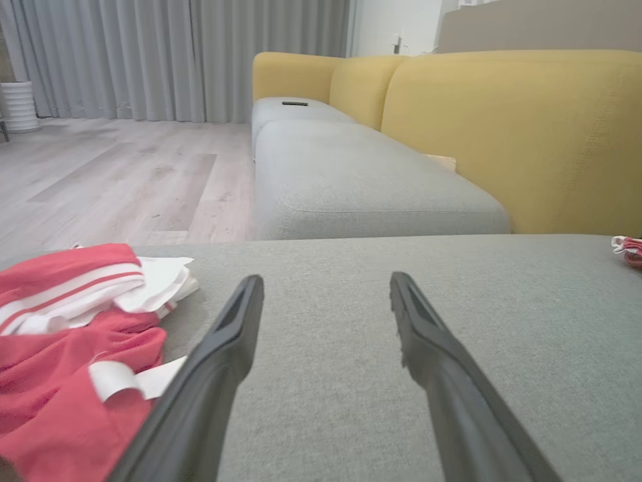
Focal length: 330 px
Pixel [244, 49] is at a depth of 3.3 metres.
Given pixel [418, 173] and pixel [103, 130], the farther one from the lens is pixel [103, 130].
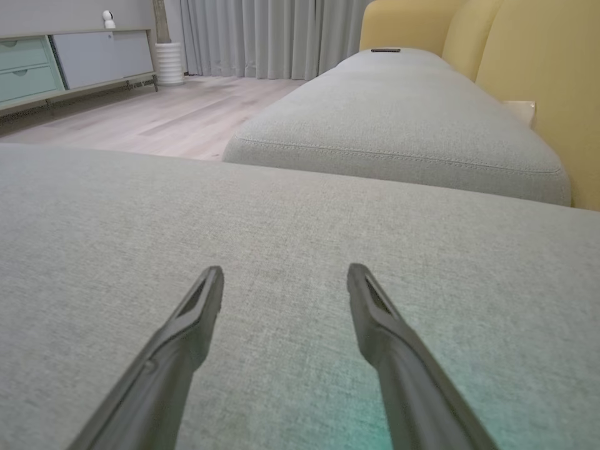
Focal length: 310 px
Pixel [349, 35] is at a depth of 3.3 metres.
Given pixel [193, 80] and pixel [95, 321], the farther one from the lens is pixel [193, 80].
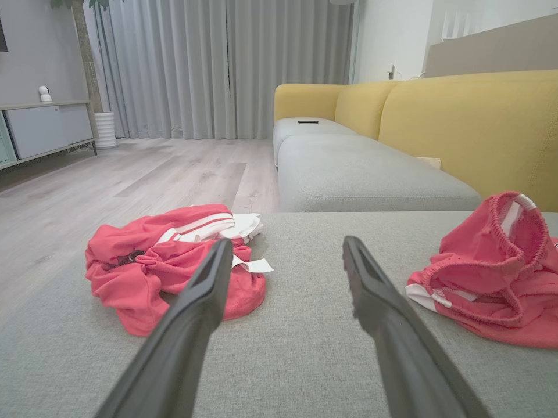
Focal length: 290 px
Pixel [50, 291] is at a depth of 0.4 metres.
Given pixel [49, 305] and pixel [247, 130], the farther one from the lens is pixel [247, 130].
